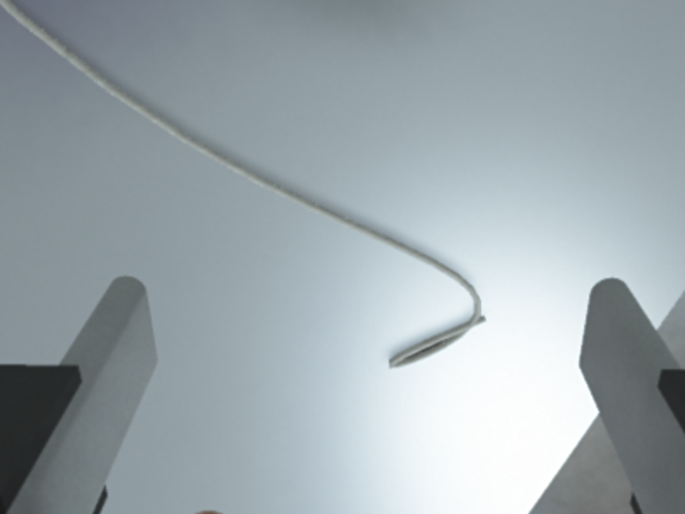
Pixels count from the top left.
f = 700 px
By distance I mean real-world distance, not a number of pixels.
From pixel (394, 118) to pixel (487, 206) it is 7.1 centimeters.
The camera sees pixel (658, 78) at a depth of 34.1 centimeters.
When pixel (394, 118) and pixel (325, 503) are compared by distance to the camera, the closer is pixel (394, 118).
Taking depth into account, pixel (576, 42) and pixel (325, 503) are 33.6 centimeters apart.
